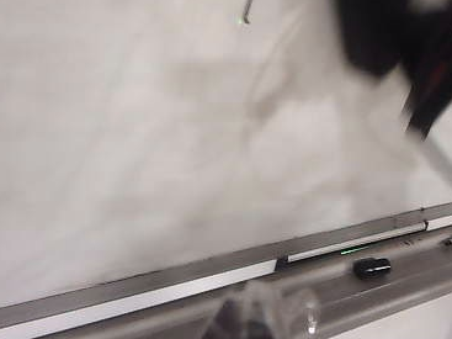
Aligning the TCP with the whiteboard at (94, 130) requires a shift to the left.
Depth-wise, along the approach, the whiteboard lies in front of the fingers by twenty-two centimetres.
